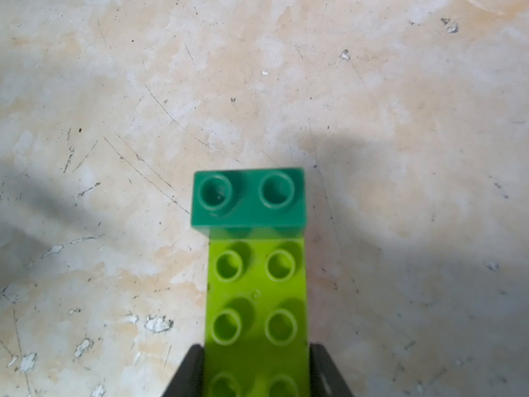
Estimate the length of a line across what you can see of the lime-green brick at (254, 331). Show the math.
True size ≈ 3.0 cm
Edges: (205, 333), (307, 330)
Apparent size = √((307 − 205)² + (333 − 330)²) = 102 px
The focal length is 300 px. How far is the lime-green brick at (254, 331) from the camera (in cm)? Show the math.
Depth = focal length × true size ÷ apparent size = 300 × 3.0 ÷ 102 = 8.8 cm
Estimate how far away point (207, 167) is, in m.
0.16
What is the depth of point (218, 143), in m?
0.17
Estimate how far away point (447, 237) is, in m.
0.13
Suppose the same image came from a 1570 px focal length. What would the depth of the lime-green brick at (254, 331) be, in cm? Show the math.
Depth = focal length × true size ÷ apparent size = 1570 × 3.0 ÷ 102 = 46.2 cm
